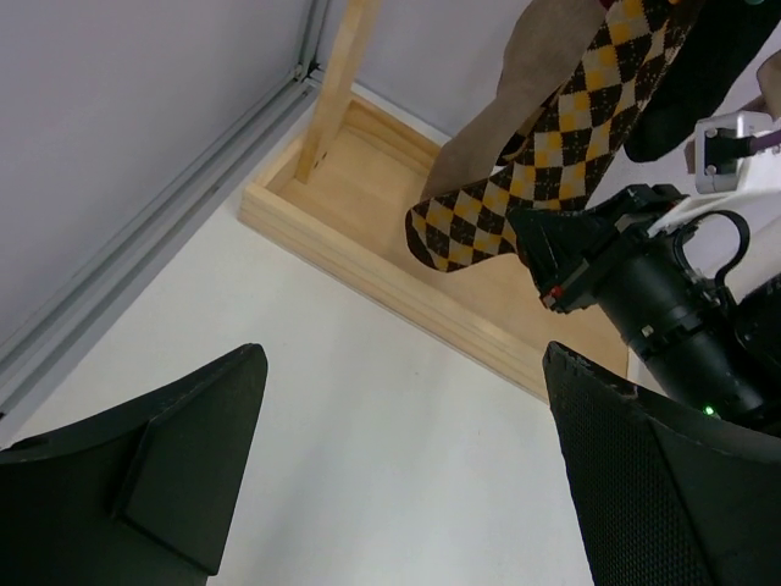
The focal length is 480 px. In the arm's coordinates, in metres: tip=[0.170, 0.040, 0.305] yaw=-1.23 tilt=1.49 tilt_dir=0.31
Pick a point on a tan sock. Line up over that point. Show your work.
Tan sock: at (554, 31)
Where the gripper would land: (265, 516)
Offset right in the image ≈ 0.123 m
Offset up in the image ≈ 0.294 m
Image right, in the arm's axes = (cos(yaw), sin(yaw)) = (cos(-1.23), sin(-1.23)) = (0.334, -0.942)
Image up, in the arm's axes = (-sin(yaw), cos(yaw)) = (0.942, 0.334)
Move = offset right × image right + offset up × image up = 0.123 × (0.334, -0.942) + 0.294 × (0.942, 0.334) = (0.318, -0.018) m
New position = tip + move = (0.170, 0.040) + (0.318, -0.018) = (0.488, 0.022) m
Length of the move = √(0.318² + (-0.018)²) = 0.319 m
Lined up already (within 0.02 m)? 0.319 ≥ 0.02, so no
